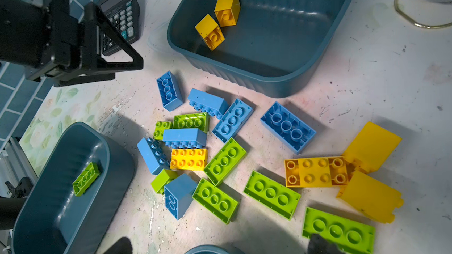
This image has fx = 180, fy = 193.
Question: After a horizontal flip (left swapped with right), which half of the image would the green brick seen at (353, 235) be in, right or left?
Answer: Left.

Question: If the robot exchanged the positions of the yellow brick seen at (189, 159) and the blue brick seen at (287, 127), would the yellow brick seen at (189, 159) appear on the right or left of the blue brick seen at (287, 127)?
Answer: Right.

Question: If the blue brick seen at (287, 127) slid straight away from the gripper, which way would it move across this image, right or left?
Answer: Right.

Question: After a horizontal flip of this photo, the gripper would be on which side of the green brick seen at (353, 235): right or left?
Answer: Right.

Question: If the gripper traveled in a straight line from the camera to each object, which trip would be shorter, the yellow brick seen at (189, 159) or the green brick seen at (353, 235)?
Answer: The green brick.

